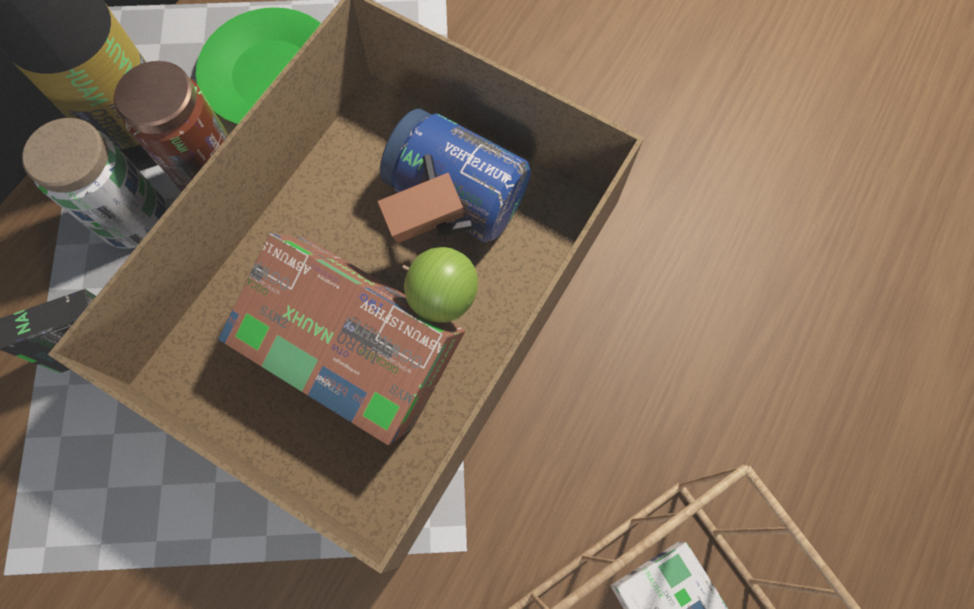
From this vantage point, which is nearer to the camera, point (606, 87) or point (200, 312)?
point (200, 312)

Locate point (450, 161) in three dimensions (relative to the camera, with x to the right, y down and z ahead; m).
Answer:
(-0.033, -0.127, 0.619)

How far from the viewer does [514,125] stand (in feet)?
2.223

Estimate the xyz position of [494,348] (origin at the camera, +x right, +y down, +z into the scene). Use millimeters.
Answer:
(7, 41, 652)

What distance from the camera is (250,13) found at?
0.753 m

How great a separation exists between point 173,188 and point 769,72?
25.07 inches

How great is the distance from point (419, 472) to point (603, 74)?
1.501ft

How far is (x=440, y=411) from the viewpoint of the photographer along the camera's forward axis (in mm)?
632

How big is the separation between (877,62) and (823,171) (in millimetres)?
156

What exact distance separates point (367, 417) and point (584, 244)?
9.11 inches

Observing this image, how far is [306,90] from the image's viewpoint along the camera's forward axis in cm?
65.1

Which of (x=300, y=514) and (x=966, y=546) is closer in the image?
(x=300, y=514)

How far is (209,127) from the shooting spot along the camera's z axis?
1.967 feet

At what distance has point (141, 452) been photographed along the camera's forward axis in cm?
62.1

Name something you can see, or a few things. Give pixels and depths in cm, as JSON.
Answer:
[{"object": "block", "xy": [421, 208], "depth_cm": 56.7}]

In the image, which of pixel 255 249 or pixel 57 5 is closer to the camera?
pixel 57 5

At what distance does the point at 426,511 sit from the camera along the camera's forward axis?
1.799 feet

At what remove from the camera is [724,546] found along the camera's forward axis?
1.949ft
